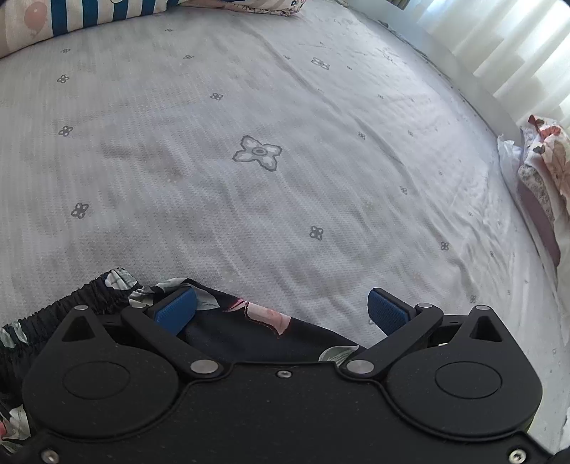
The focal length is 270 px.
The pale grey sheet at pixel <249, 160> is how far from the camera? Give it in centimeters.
roughly 20.0 cm
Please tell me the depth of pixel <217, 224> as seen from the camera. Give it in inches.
roughly 6.5 in
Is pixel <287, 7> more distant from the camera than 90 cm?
no
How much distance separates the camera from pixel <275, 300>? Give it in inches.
roughly 6.2 in
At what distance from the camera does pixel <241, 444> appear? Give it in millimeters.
roughly 36 mm
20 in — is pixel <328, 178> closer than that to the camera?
yes
